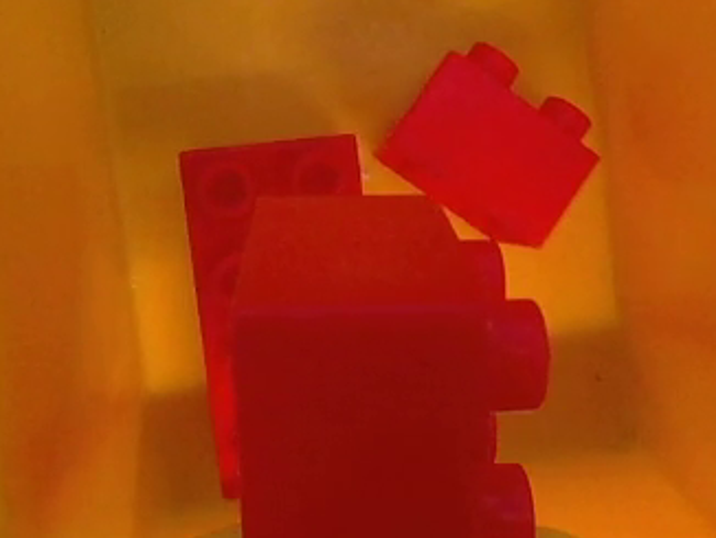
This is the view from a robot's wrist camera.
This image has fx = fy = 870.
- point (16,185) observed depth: 11.6cm
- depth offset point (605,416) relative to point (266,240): 10.9cm
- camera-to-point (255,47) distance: 17.2cm
